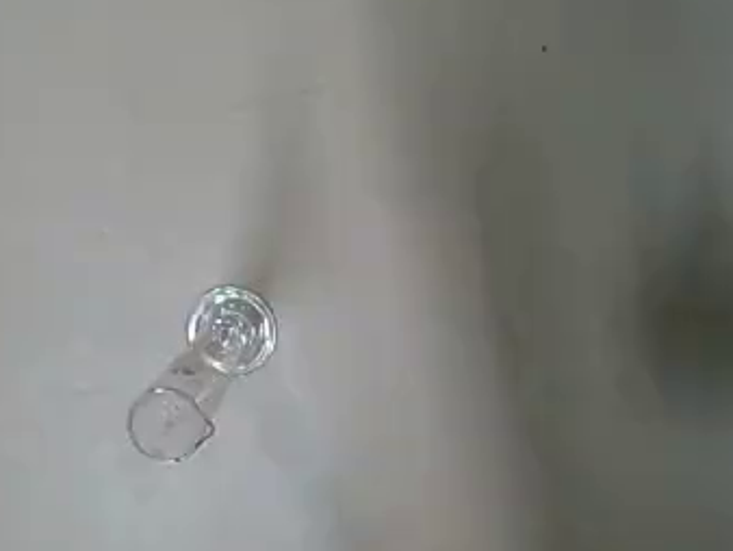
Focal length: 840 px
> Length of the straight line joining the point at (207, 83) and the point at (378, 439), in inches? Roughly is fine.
Approximately 10 inches.
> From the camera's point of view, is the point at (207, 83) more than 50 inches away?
No
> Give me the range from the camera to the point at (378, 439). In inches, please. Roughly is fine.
Depth: 22 inches.
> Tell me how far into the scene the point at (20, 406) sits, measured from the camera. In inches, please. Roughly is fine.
22 inches, roughly.
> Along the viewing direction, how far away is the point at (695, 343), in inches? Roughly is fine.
23 inches, roughly.
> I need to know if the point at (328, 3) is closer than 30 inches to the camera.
Yes
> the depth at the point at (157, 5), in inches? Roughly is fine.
Its depth is about 21 inches.
